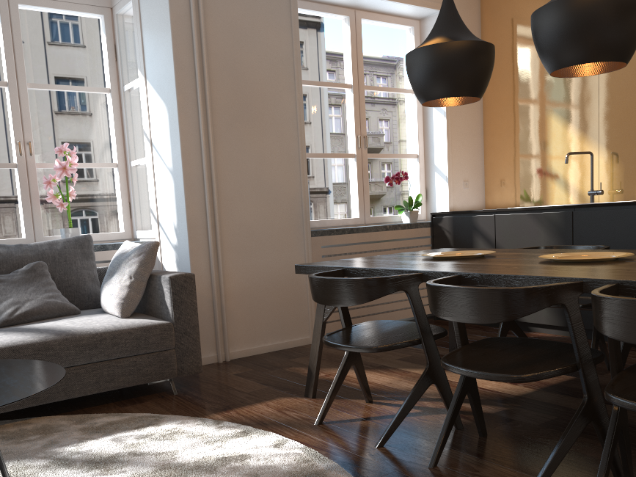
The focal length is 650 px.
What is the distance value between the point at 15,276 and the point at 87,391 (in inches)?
36.5

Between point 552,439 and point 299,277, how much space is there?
2.42 m

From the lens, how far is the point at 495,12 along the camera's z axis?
559cm

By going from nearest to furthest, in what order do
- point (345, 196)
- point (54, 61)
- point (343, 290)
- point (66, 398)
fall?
1. point (343, 290)
2. point (66, 398)
3. point (54, 61)
4. point (345, 196)

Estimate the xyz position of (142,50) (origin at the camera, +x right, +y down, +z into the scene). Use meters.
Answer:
(-1.16, -1.24, 4.42)

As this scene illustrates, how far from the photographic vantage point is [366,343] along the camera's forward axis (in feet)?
8.56

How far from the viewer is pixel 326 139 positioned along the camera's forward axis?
2088 inches

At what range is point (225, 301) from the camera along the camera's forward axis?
4210 mm

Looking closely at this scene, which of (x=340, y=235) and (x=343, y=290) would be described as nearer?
(x=343, y=290)

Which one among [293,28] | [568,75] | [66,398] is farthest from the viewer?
[293,28]

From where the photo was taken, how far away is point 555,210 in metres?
4.43

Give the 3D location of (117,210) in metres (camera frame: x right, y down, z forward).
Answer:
(-16.08, -2.24, 52.12)

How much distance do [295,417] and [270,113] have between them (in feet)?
7.48

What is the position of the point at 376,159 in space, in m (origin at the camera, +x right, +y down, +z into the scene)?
(5.34, -7.12, 60.09)

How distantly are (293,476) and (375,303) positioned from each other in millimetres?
2853

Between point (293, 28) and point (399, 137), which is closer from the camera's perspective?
point (293, 28)

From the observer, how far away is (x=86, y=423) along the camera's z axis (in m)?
2.97

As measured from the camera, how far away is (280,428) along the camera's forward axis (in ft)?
9.11

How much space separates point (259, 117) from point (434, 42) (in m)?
1.70

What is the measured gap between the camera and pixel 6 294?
137 inches

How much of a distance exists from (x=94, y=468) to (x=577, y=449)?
182 cm

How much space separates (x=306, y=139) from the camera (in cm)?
5266
